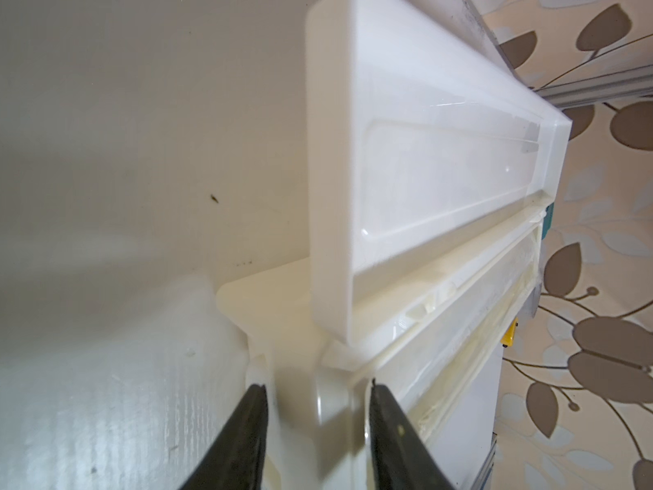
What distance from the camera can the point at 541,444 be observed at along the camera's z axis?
62.0 centimetres

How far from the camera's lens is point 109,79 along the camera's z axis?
0.095 metres

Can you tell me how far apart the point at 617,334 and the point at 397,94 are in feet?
2.351

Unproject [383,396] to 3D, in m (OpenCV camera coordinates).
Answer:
(0.018, 0.044, 0.085)

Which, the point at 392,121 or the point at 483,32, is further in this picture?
the point at 483,32

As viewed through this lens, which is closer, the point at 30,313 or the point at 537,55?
the point at 30,313

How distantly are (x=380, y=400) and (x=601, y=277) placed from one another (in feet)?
2.242

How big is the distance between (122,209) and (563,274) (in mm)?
741

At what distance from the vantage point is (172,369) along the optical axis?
0.121 m

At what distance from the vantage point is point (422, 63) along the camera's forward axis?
0.086 m

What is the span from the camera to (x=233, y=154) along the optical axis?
0.128 m

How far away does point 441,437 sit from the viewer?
0.385 metres

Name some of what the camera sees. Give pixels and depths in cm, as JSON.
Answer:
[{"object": "long white dispenser box", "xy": [437, 170], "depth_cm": 10.6}]

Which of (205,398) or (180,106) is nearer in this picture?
(180,106)

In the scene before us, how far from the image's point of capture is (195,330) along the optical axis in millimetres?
126

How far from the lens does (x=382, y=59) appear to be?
0.256 ft

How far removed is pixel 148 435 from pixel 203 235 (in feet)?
0.277

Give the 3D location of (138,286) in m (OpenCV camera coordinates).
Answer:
(-0.075, 0.016, 0.108)
